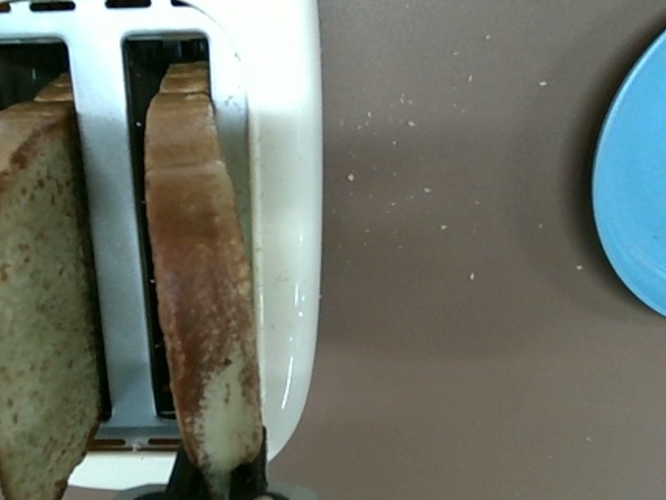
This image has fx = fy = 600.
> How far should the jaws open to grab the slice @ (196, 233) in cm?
Around 1.8 centimeters, I'd say.
